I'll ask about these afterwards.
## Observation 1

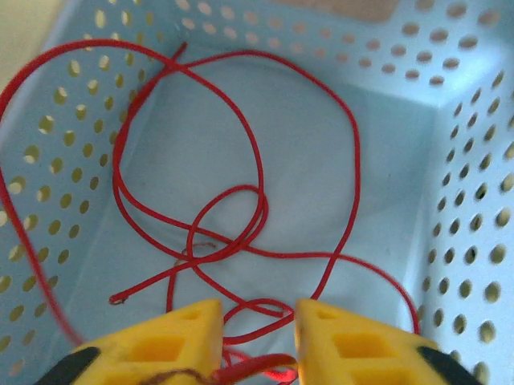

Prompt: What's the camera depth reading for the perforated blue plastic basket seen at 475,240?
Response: 138 mm

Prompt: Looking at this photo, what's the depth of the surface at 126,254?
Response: 194 mm

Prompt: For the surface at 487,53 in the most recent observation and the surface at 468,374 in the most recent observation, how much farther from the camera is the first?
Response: 104 mm

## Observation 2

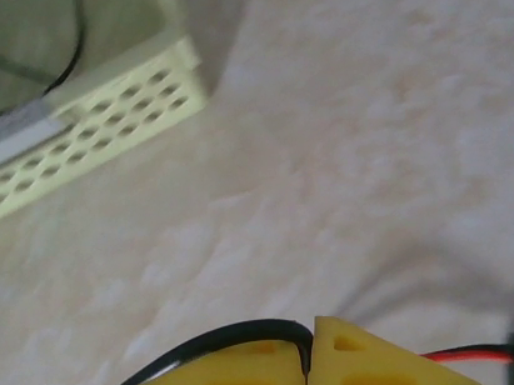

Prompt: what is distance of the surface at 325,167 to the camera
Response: 256 mm

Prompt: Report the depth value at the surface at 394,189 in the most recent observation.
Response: 246 mm

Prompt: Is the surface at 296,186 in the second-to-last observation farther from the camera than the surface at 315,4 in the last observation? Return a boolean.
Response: false

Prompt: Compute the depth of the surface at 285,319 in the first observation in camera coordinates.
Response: 180 mm

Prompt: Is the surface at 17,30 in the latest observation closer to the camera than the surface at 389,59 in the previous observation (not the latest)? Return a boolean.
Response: false

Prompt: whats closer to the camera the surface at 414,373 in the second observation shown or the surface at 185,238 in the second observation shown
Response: the surface at 414,373 in the second observation shown

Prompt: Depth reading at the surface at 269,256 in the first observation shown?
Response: 189 mm

